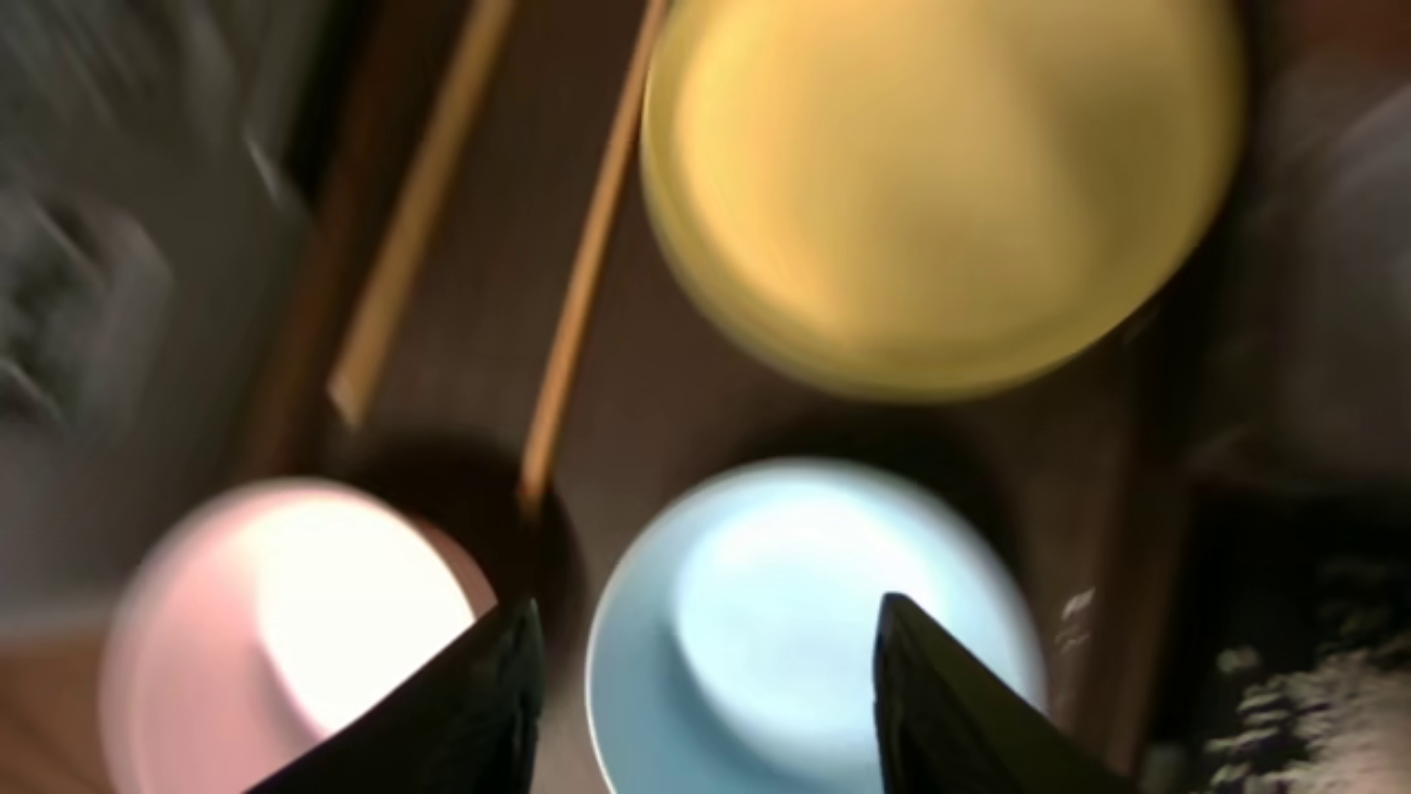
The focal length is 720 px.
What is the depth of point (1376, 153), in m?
0.23
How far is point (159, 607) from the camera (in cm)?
21.8
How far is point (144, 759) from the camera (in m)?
0.21
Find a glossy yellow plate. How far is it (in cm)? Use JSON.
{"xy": [938, 164], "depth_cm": 25.0}
